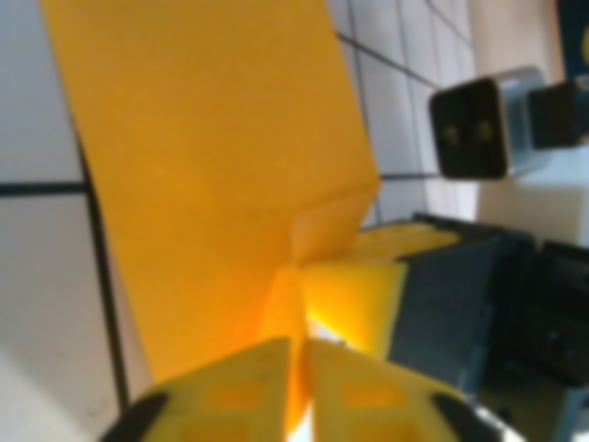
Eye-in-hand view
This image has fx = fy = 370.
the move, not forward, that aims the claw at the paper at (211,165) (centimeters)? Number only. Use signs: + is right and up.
(-3.5, 2.7)
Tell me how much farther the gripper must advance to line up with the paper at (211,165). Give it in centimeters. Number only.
7.3
